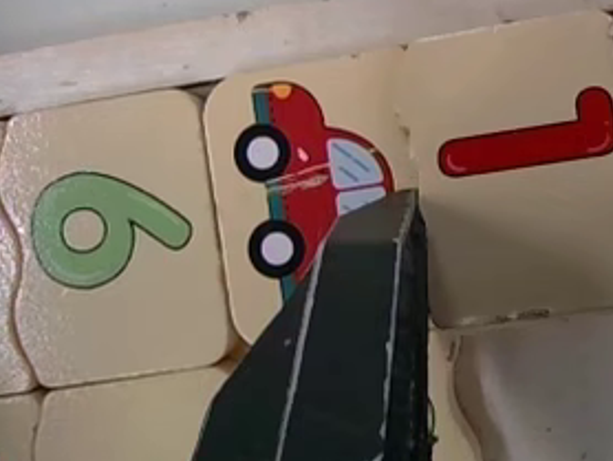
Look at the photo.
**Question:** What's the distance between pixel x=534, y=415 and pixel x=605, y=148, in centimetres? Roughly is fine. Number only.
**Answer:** 4

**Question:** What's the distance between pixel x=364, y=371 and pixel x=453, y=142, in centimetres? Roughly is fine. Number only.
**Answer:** 4

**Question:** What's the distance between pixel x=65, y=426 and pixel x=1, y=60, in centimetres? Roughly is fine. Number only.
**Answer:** 5

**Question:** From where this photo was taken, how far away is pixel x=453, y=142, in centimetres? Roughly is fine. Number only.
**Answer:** 10

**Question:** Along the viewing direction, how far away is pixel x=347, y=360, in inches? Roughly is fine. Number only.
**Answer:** 3

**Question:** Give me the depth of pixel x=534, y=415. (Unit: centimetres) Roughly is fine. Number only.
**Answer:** 11

